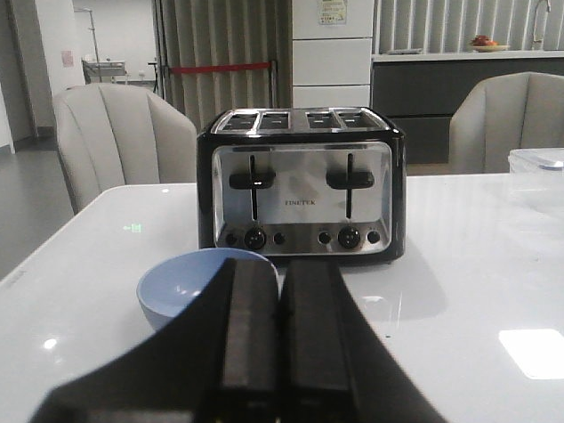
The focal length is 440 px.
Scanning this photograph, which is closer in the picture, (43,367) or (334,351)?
(334,351)

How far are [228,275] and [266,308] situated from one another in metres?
0.016

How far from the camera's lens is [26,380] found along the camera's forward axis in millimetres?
390

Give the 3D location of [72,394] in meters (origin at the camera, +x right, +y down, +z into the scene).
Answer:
(-0.029, 0.025, 0.063)

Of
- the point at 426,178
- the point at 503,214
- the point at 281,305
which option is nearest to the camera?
the point at 281,305

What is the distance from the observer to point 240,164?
1.689ft

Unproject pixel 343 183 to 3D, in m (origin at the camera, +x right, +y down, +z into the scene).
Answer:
(0.071, -0.032, 0.499)

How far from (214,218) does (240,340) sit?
461mm

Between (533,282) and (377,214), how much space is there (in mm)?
197

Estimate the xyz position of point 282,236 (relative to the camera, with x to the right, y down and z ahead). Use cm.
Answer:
(0.1, 3.1, 54.2)

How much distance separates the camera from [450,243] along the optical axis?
2.066 ft

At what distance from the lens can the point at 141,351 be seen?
0.076 metres

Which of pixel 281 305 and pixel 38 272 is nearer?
pixel 281 305

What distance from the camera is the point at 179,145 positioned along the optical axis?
166.3 centimetres

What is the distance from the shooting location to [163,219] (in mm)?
748

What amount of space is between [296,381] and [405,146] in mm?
476

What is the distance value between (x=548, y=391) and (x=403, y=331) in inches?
5.00

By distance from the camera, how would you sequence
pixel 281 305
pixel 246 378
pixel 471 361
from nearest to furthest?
1. pixel 246 378
2. pixel 281 305
3. pixel 471 361

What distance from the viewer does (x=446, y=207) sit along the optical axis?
762mm

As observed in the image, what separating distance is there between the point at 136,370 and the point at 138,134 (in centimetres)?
165.6

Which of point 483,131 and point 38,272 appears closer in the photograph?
point 38,272

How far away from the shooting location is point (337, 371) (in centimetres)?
7.5

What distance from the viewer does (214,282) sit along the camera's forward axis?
0.104 m
